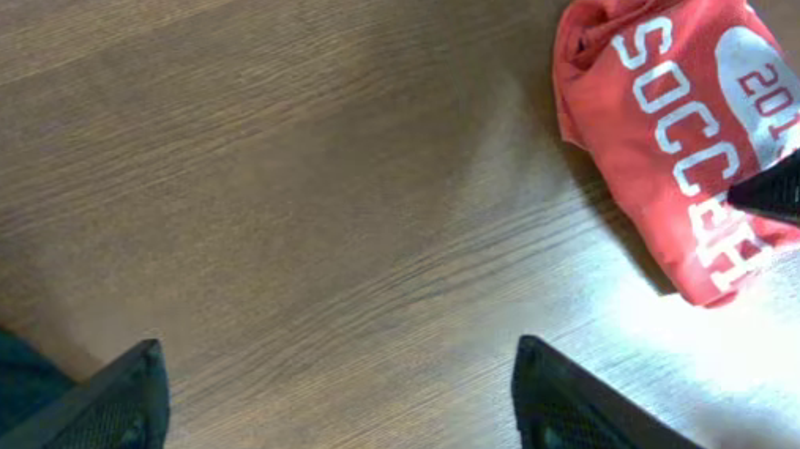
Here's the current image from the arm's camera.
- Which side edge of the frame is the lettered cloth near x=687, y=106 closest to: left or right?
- Right
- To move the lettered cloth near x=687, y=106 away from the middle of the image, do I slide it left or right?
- Right
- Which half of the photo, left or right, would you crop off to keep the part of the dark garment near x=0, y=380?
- Right
